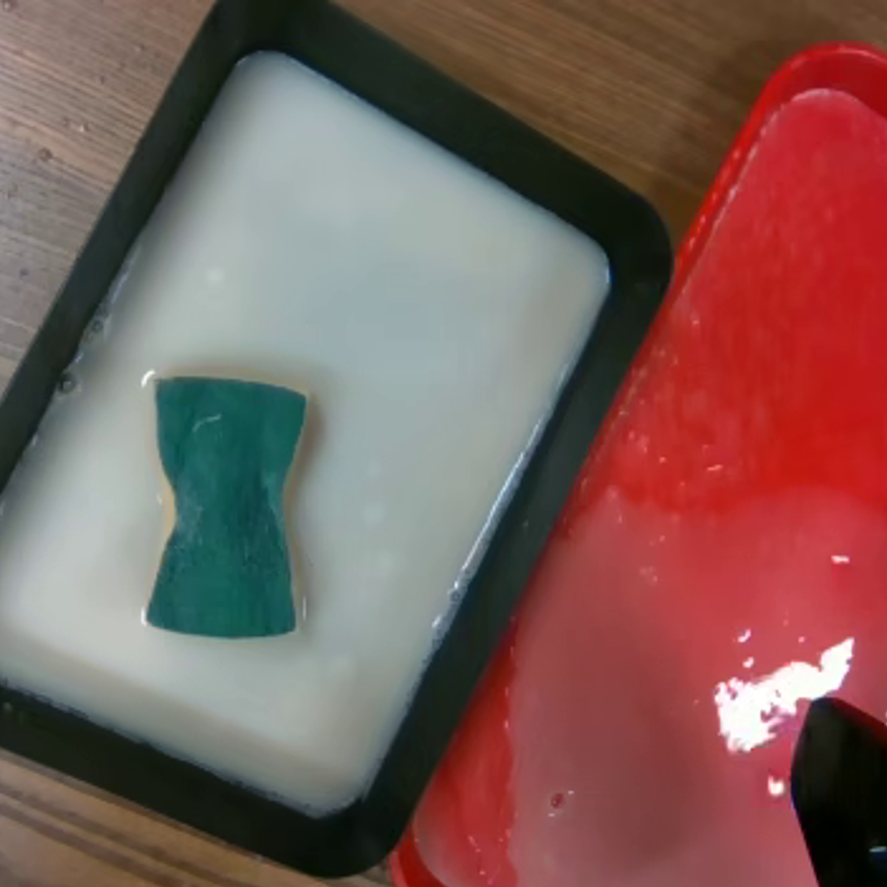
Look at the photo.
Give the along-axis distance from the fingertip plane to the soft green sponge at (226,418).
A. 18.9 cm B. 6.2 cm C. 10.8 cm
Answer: A
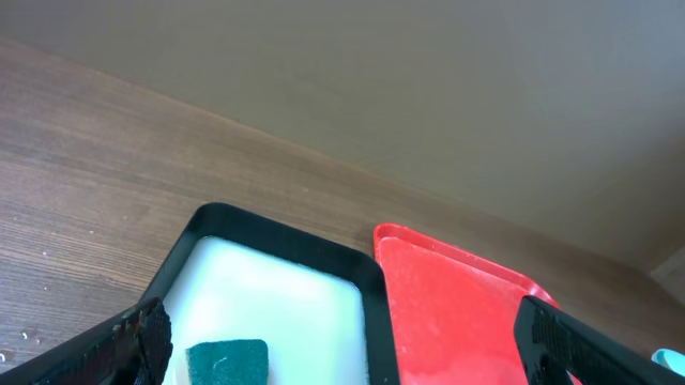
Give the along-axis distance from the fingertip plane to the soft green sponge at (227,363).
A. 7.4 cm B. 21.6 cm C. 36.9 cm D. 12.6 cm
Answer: A
